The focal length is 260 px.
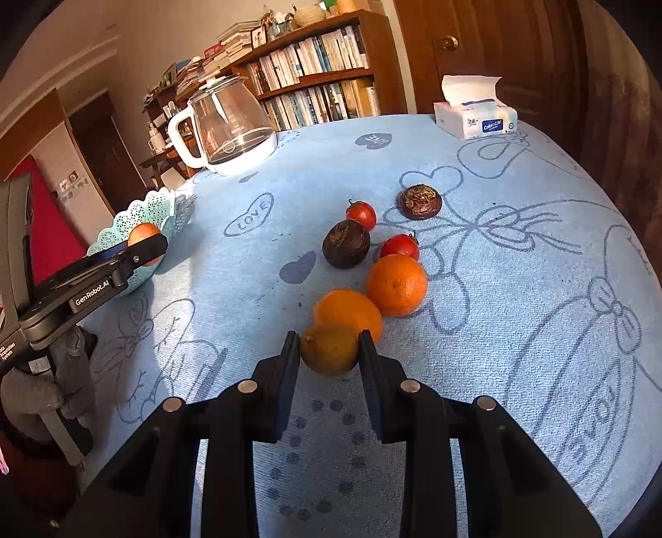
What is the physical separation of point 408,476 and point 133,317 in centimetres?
31.5

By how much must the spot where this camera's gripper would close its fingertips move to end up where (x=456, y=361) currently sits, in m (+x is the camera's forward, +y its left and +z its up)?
(0.003, -0.075, -0.017)

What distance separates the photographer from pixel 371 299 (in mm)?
157

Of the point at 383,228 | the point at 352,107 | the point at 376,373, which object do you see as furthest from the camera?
the point at 352,107

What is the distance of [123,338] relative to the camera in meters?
0.213

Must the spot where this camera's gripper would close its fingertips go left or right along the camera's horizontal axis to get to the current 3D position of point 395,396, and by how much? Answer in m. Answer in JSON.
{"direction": "right", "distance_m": 0.020}

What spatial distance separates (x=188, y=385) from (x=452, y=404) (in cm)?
18.1

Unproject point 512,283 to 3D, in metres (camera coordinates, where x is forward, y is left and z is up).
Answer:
(0.152, -0.136, -0.008)

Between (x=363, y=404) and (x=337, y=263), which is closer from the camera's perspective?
(x=363, y=404)

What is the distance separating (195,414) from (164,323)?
194 mm

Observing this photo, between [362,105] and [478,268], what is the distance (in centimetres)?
103.3

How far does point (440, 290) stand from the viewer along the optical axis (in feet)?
0.552

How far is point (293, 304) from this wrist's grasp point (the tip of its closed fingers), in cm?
7.2

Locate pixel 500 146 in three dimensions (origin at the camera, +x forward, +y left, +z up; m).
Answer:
(0.280, -0.254, 0.186)

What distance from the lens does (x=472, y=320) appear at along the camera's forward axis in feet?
0.482

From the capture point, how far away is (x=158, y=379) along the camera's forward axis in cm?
16.9

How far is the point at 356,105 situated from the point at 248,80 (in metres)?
0.691

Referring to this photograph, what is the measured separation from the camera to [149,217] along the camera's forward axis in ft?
1.133

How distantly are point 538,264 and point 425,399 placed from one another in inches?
6.69

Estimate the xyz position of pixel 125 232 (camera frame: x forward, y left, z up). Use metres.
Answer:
(0.335, 0.353, 0.068)

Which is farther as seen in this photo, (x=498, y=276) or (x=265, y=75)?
(x=265, y=75)

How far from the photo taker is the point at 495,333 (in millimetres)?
134

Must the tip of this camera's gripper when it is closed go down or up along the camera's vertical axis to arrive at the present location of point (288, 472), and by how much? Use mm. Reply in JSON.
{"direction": "down", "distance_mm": 75}

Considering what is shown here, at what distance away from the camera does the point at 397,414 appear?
2.61 inches

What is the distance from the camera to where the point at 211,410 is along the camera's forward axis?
6.2cm

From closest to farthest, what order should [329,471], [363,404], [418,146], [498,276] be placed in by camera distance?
1. [329,471]
2. [363,404]
3. [498,276]
4. [418,146]

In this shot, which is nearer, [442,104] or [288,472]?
[288,472]
